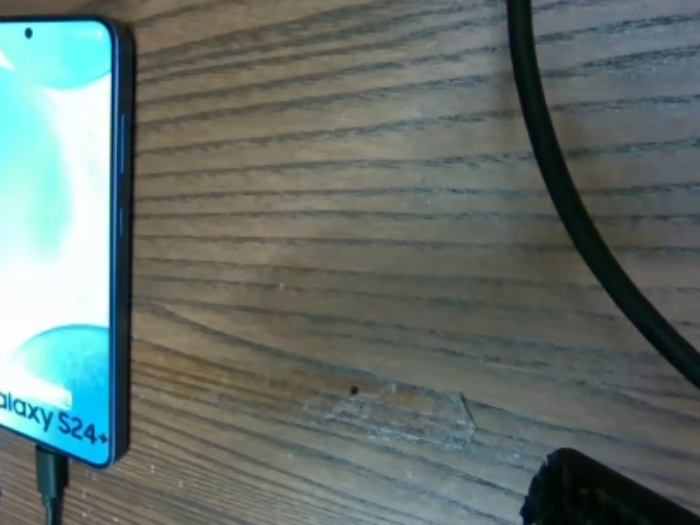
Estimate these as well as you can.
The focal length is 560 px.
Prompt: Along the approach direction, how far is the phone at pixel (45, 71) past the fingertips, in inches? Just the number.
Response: 4.8

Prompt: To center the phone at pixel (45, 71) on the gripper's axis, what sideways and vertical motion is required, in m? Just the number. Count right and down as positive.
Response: [-0.077, -0.055]

